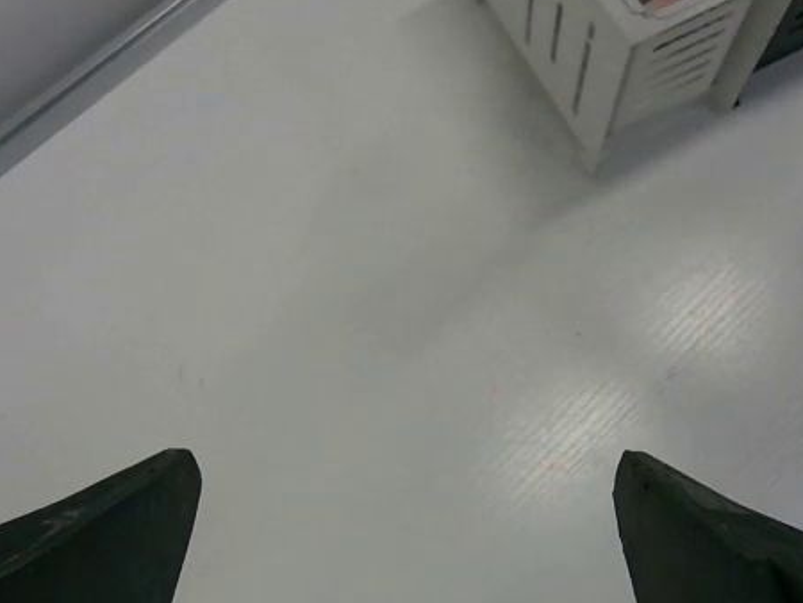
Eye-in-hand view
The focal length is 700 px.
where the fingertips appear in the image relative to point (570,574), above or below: above
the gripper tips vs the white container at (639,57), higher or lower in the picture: lower
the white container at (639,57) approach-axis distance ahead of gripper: 291 mm
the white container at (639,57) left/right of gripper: right
